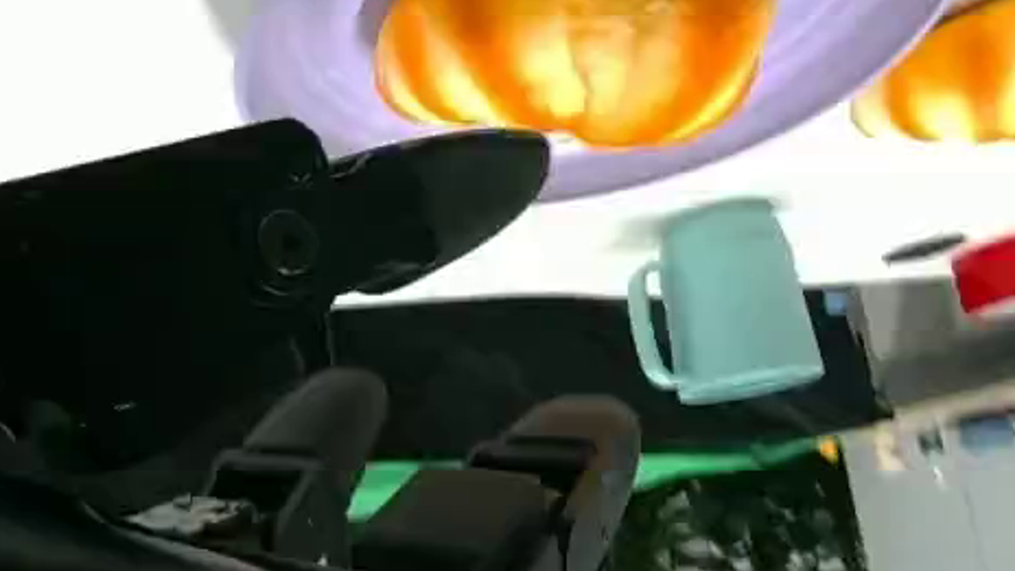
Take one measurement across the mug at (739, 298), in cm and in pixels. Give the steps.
True size ≈ 9.3 cm
Opposite edges: (631, 326), (799, 284)
Size in the image = √((799 − 631)² + (326 − 284)²) = 173 px
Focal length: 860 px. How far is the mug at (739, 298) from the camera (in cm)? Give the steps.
Depth = focal length × true size / size in the image = 860 × 9.3 / 173 = 46.2 cm
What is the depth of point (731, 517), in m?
4.32
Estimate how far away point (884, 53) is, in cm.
25.5
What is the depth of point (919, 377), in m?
2.02
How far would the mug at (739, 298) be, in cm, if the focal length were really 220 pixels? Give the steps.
Depth = focal length × true size / size in the image = 220 × 9.3 / 173 = 11.8 cm
